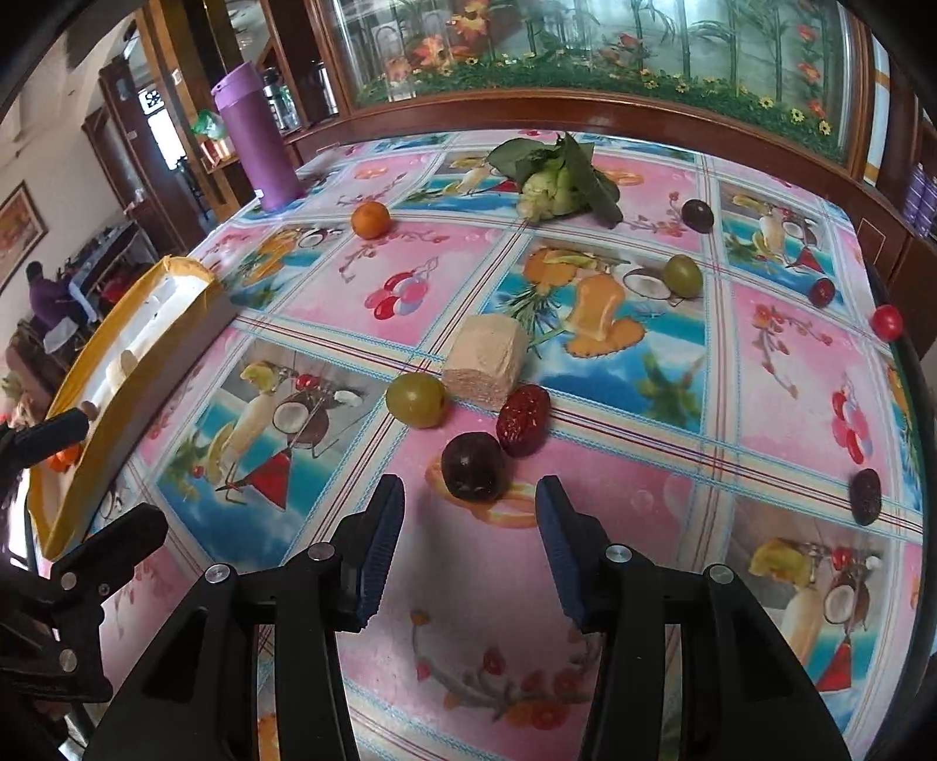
If a robot told to pick up whichever of the purple bottle seen at (274, 165) or the dark round fruit seen at (476, 474) is on the left grabbed the wrong one, which did it grab?
=> the dark round fruit
After turning the image 90 degrees clockwise, is the purple bottle seen at (274, 165) below or above the dark round fruit seen at (476, 474)?
=> above
